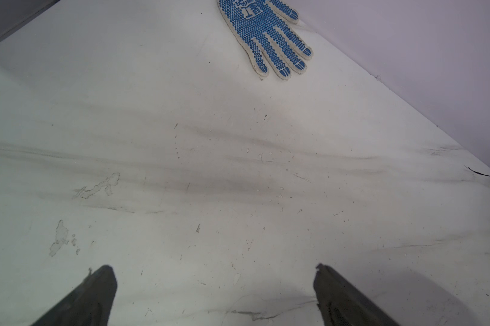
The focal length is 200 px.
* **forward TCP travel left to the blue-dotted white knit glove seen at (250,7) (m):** 0.354
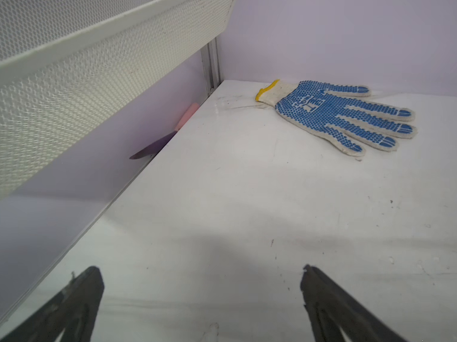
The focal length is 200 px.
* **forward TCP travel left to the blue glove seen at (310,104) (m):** 0.280
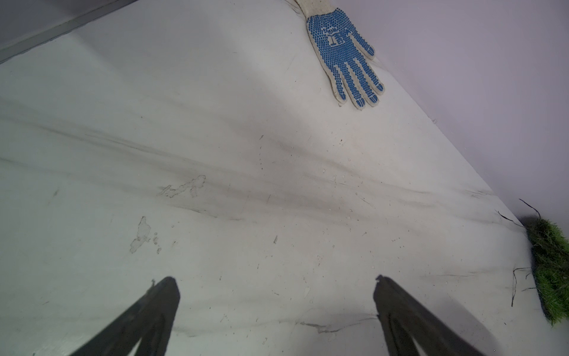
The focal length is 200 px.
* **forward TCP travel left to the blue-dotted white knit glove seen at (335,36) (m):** 0.360
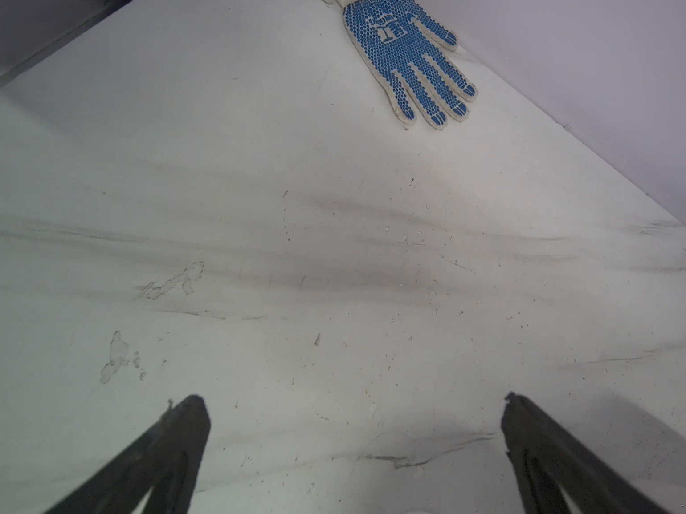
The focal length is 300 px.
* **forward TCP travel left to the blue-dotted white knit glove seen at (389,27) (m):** 0.364
